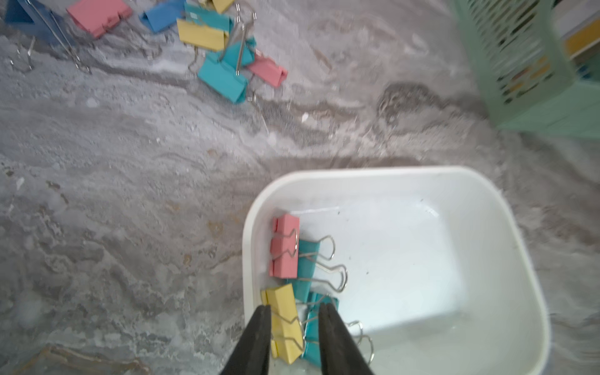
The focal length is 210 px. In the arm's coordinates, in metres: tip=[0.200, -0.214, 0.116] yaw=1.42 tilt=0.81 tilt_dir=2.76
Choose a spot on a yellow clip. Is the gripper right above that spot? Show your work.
Yellow clip: at (283, 324)
Where the gripper would land: (273, 291)
Offset right in the image ≈ 0.010 m
Offset up in the image ≈ -0.023 m
Image right, in the arm's axes = (cos(yaw), sin(yaw)) = (cos(1.42), sin(1.42)) = (0.150, 0.989)
Image up, in the arm's axes = (-sin(yaw), cos(yaw)) = (-0.989, 0.150)
Move = offset right * image right + offset up * image up = 0.010 * (0.150, 0.989) + (-0.023) * (-0.989, 0.150) = (0.024, 0.006) m
Target = tip + move = (0.200, -0.214) + (0.024, 0.006) = (0.224, -0.208) m
Distance to move = sqrt(0.024^2 + 0.006^2) = 0.025 m
Lined up (within 0.02 m)? 0.025 >= 0.02, so no
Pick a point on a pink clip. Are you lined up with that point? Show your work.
Pink clip: at (285, 247)
Where the gripper would land: (273, 291)
Offset right in the image ≈ 0.009 m
Offset up in the image ≈ 0.031 m
Image right, in the arm's axes = (cos(yaw), sin(yaw)) = (cos(1.42), sin(1.42)) = (0.150, 0.989)
Image up, in the arm's axes = (-sin(yaw), cos(yaw)) = (-0.989, 0.150)
Move = offset right * image right + offset up * image up = 0.009 * (0.150, 0.989) + 0.031 * (-0.989, 0.150) = (-0.029, 0.014) m
Target = tip + move = (0.200, -0.214) + (-0.029, 0.014) = (0.171, -0.200) m
Distance to move = sqrt((-0.029)^2 + 0.014^2) = 0.032 m
Lined up (within 0.02 m)? 0.032 >= 0.02, so no
